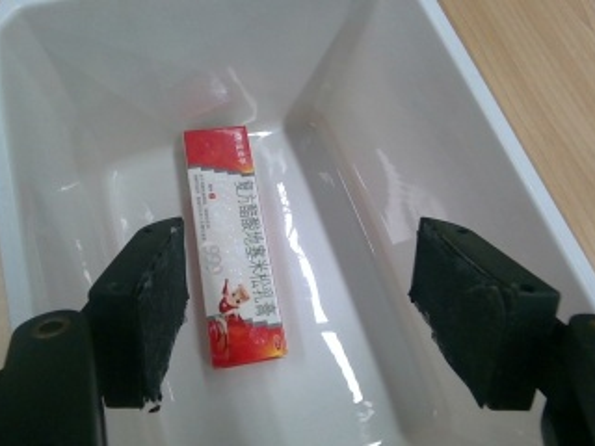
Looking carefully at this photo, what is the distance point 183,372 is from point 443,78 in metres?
0.201

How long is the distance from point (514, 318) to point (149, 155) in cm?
23.4

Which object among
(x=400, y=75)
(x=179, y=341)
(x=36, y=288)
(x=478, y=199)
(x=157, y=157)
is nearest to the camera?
(x=36, y=288)

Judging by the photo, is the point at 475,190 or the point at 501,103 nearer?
the point at 475,190

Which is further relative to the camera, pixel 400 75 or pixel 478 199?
pixel 400 75

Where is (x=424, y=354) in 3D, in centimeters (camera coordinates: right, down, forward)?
(7.6, 8.0, 25.1)

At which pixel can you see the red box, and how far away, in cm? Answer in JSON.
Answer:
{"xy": [235, 244], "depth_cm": 22.7}

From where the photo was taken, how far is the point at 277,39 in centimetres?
21.1

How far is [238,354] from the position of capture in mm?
211

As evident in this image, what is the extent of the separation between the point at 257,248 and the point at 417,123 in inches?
4.18

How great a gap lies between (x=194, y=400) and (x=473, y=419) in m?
0.154

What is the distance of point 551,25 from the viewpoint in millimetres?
372

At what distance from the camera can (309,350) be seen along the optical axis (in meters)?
0.243

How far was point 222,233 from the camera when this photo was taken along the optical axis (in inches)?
8.98

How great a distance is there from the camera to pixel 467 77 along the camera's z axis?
0.166 m

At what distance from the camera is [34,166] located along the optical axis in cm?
14.7

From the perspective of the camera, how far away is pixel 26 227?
122mm

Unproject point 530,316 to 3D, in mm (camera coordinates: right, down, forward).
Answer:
(39, 16, 72)
